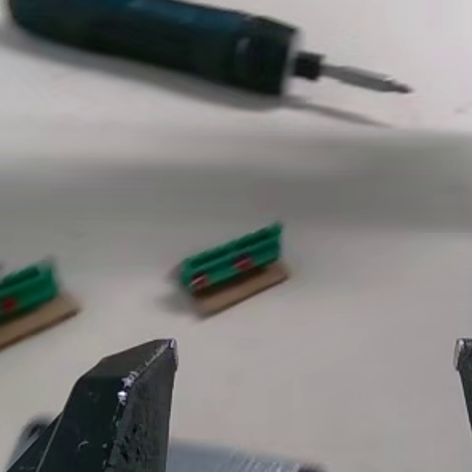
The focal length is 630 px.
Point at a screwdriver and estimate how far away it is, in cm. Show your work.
Location: (249, 53)
Endpoints: (201, 75), (216, 8)
Size in pixels = √((216 − 201)² + (75 − 8)²) = 69 px
Actual size ≈ 3.5 cm
Distance from the camera = focal length × actual size / size in pixels = 630 × 3.5 / 69 = 32.0 cm
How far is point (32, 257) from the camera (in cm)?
26.1
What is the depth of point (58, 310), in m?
0.242
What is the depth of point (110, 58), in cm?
35.9
